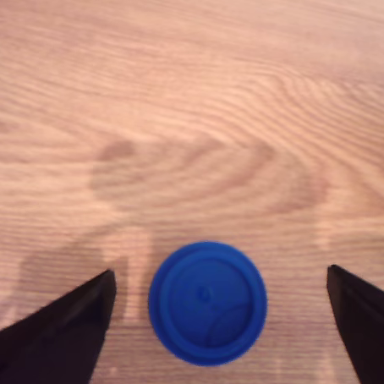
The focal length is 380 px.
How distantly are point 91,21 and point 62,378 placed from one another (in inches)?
5.56

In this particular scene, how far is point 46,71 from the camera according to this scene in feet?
0.533

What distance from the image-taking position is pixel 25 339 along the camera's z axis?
0.088 metres

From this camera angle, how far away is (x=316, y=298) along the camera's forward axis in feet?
0.491

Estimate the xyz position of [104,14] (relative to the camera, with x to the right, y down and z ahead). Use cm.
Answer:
(-3.8, -7.9, 17.0)

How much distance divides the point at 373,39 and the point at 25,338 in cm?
18.8

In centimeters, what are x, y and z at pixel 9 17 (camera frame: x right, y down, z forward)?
(-7.8, -7.5, 16.6)

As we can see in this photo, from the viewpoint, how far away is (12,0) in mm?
168

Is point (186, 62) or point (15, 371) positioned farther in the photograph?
point (186, 62)

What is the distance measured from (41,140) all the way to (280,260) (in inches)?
4.23

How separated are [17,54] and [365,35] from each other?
0.158 m

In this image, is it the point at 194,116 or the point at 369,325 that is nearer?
the point at 369,325

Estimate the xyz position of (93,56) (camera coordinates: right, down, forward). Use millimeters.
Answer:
(-42, -58, 165)

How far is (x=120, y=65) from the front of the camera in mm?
165

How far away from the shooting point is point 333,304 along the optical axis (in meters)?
0.125

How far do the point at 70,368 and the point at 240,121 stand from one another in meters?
0.114

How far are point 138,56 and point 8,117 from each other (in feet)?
0.194

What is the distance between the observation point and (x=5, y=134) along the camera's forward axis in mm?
156

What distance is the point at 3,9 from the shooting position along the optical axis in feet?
0.547

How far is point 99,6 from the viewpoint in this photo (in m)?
0.171

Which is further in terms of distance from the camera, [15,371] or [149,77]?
[149,77]
